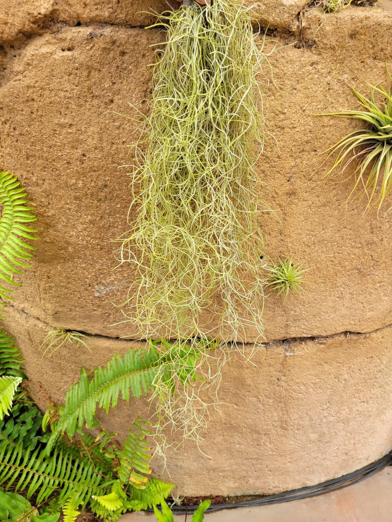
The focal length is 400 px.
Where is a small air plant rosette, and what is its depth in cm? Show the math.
Location: (286, 277)
Endpoints: (266, 266), (305, 291)
Size in the image = sqrt((305 - 266)^2 + (291 - 266)^2) = 46 px
Real size ≈ 8.4 cm
Depth = focal length * real size / size in the image = 400 * 8.4 / 46 = 73.0 cm
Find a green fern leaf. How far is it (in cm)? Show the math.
Location: (124, 382)
Endpoints: (49, 439), (194, 347)
Size in the image = sqrt((194 - 49)^2 + (439 - 347)^2) = 172 px
Real size ≈ 31.9 cm
Depth = focal length * real size / size in the image = 400 * 31.9 / 172 = 74.2 cm
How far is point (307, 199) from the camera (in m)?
0.71
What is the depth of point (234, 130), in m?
0.60
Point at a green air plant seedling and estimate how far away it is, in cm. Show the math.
Location: (62, 340)
Endpoints: (41, 345), (86, 336)
Size in the image = sqrt((86 - 41)^2 + (345 - 336)^2) = 46 px
Real size ≈ 9.6 cm
Depth = focal length * real size / size in the image = 400 * 9.6 / 46 = 83.5 cm
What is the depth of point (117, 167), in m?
0.67
